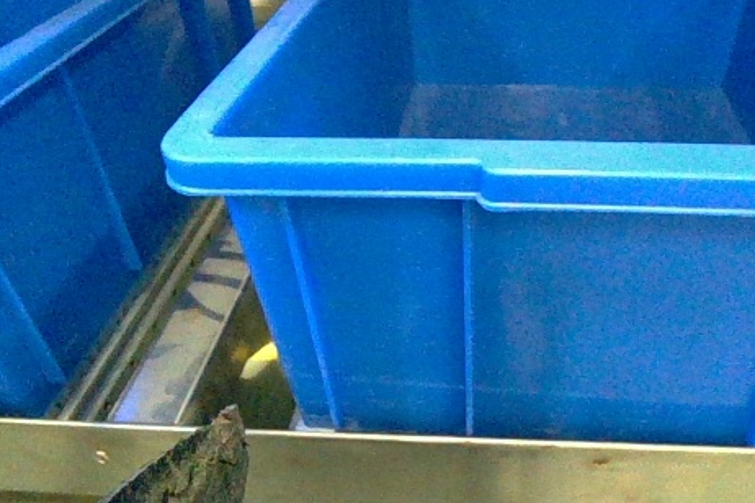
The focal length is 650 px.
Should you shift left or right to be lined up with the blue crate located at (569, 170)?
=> Right.
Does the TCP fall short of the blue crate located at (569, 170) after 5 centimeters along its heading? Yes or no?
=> Yes.
